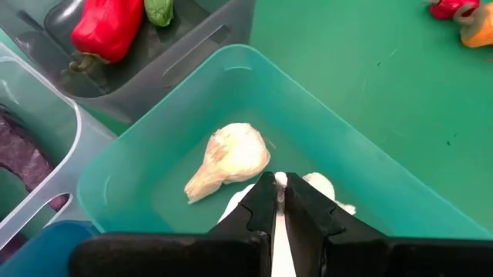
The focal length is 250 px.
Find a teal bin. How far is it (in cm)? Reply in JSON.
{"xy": [236, 91], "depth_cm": 18.8}
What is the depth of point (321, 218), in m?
0.066
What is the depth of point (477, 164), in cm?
19.3
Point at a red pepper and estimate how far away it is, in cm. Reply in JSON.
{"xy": [106, 28], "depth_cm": 19.6}
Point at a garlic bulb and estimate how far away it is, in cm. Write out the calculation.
Position in the image: (236, 157)
Edge pixels: (210, 137), (231, 182)
Apparent span = sqrt((231 - 210)**2 + (182 - 137)**2) = 50 px
Real span ~ 3.5 cm
Distance from the camera = focal length * real span / apparent span = 250 * 3.5 / 50 = 17.5 cm
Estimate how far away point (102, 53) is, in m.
0.199
